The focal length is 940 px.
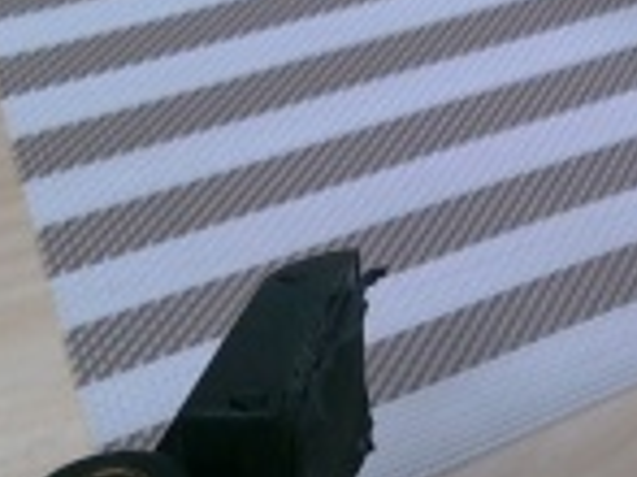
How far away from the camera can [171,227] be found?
180mm

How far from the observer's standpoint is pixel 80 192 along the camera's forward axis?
0.186 meters

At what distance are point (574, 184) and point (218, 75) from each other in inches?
2.99

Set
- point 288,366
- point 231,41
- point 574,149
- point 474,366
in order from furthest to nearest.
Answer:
point 231,41
point 574,149
point 474,366
point 288,366

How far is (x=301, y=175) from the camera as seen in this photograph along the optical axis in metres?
0.185

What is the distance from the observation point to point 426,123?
19.1cm

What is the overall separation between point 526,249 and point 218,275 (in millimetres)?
56

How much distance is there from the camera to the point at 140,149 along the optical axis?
0.627 ft

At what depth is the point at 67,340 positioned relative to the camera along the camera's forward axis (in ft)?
0.549

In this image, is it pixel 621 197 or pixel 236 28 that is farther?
pixel 236 28

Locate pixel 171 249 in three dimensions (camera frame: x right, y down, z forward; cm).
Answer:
(-2.6, 0.2, 17.7)

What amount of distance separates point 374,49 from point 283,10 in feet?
0.075

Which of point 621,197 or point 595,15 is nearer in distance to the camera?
point 621,197

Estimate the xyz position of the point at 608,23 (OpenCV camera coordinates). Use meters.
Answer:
(0.065, -0.048, 0.205)

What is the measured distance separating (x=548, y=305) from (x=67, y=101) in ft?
0.340

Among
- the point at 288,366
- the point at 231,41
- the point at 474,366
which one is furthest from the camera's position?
the point at 231,41

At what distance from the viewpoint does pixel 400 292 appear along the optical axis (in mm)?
168

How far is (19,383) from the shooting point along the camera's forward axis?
164 mm

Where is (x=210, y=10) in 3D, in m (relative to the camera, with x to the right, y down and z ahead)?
(-0.022, -0.049, 0.213)

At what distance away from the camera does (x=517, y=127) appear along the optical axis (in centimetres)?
18.9

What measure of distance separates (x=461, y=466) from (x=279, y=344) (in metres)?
0.073

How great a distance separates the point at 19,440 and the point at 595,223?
0.350ft
